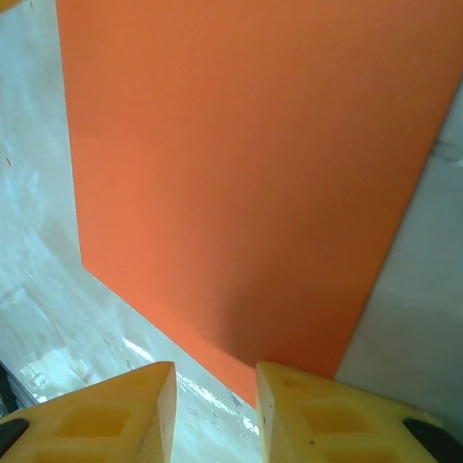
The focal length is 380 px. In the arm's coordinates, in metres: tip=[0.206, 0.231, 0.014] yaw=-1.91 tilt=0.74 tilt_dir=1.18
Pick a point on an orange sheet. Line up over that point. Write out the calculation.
Orange sheet: pixel (252, 135)
Going straight down, the gripper lands at: (233, 366)
Gap right in the image ≈ 0.005 m
Gap up in the image ≈ 0.059 m
Image right, in the arm's axes = (cos(yaw), sin(yaw)) = (cos(-1.91), sin(-1.91)) = (-0.333, -0.943)
Image up, in the arm's axes = (-sin(yaw), cos(yaw)) = (0.943, -0.333)
Move = gap right · image right + gap up · image up = 0.005 · (-0.333, -0.943) + 0.059 · (0.943, -0.333) = (0.054, -0.024) m
New position = tip + move = (0.206, 0.231) + (0.054, -0.024) = (0.260, 0.207) m
Distance to move = √(0.054² + (-0.024)²) = 0.059 m
Lined up to begin with (within 0.02 m)? 0.059 ≥ 0.02, so no
